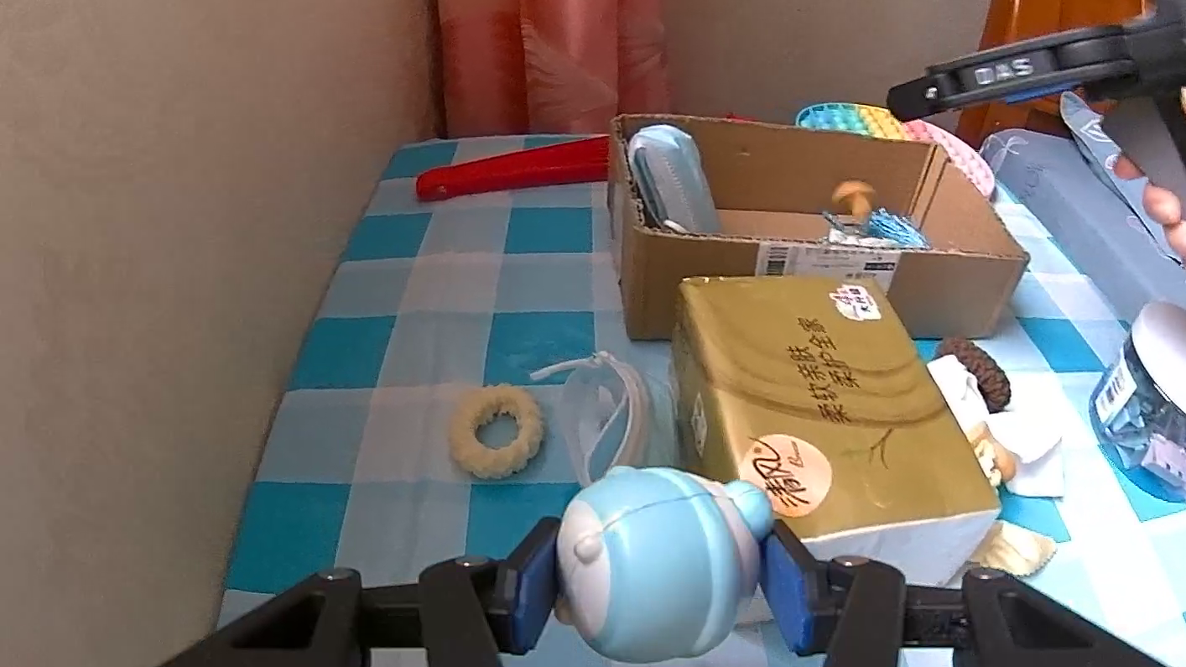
Prompt: If paint floods the photo upward from the bottom, does the pale blue round toy at x=651, y=564 stay clear of it longer than the gold tissue pack at x=827, y=408?
Response: No.

Prompt: Would a person facing the camera need to reach to their right to get the gold tissue pack at x=827, y=408?
Response: No.

